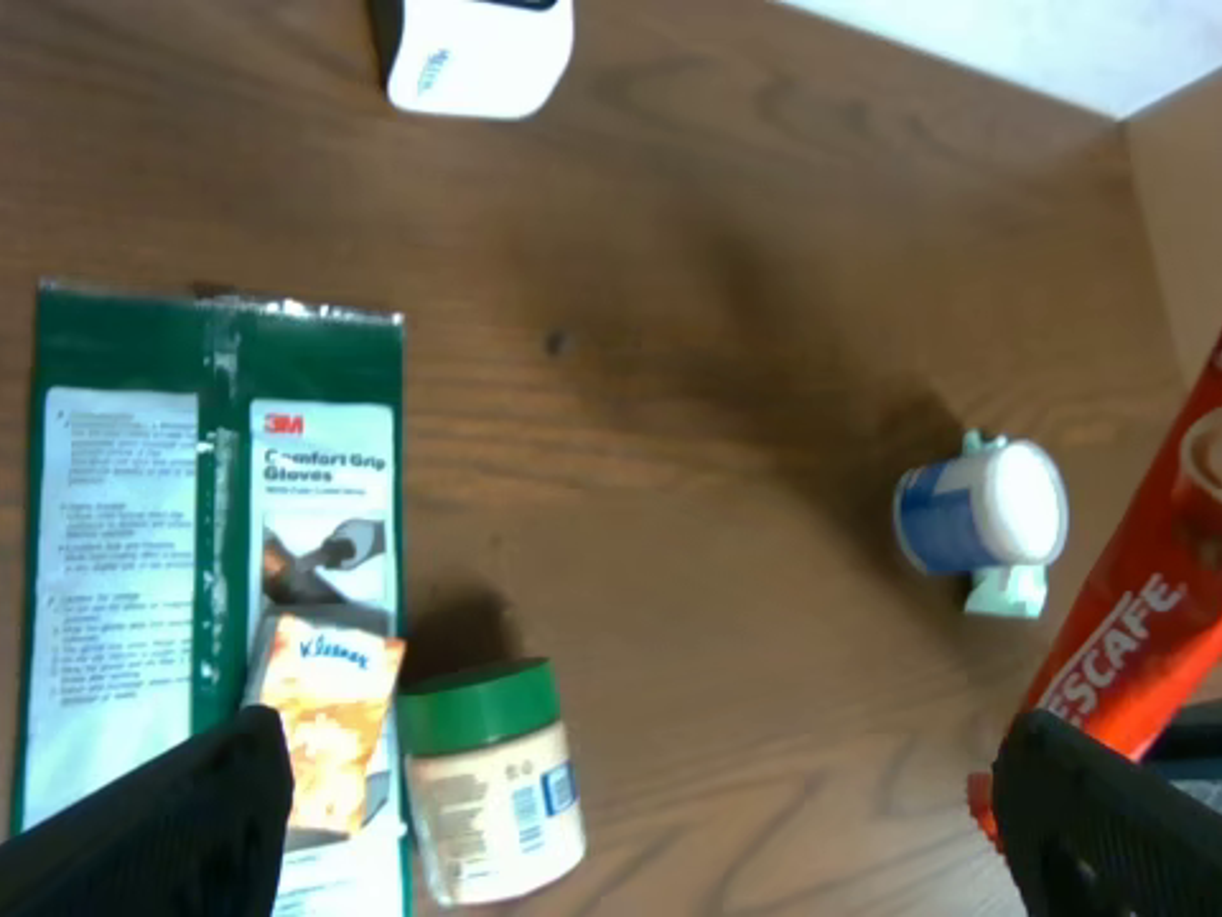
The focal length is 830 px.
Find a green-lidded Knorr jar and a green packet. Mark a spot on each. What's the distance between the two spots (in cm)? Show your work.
Green-lidded Knorr jar: pixel (479, 714), depth ≈ 32.2 cm
Green packet: pixel (215, 513), depth ≈ 32.7 cm
Difference across the image ≈ 13.2 cm
Depth difference = 32.7 - 32.2 = 0.5 cm
Straight-line distance = √(difference across the image² + depth difference²) = √(13.2² + 0.5²) = 13.2 cm
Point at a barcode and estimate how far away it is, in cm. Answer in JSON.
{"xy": [525, 801], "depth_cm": 31.9}
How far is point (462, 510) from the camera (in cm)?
39.8
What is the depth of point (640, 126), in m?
0.508
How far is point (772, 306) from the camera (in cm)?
54.2
